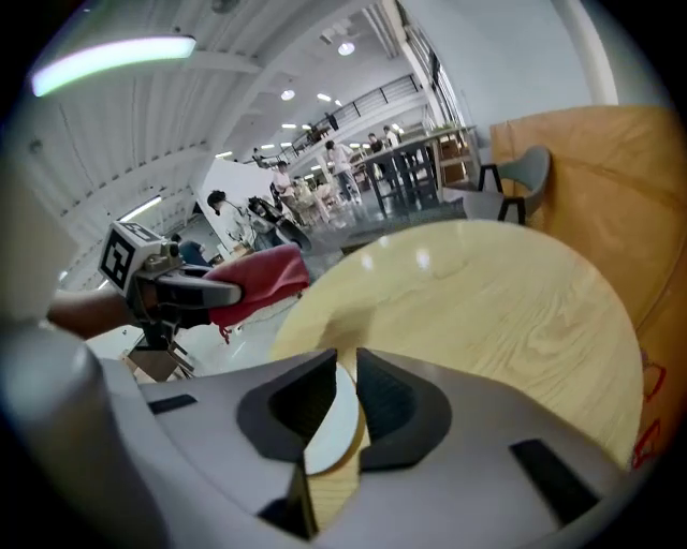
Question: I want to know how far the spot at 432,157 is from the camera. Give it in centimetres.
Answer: Approx. 170.9 centimetres

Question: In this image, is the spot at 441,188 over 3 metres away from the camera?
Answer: No

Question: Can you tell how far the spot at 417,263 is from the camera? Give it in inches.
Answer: Approx. 12.4 inches

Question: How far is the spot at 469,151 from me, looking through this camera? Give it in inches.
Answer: Approx. 48.3 inches

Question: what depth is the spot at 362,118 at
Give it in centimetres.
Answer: Approx. 351.4 centimetres

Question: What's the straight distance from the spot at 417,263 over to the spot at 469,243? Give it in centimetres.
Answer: Approx. 12.2 centimetres

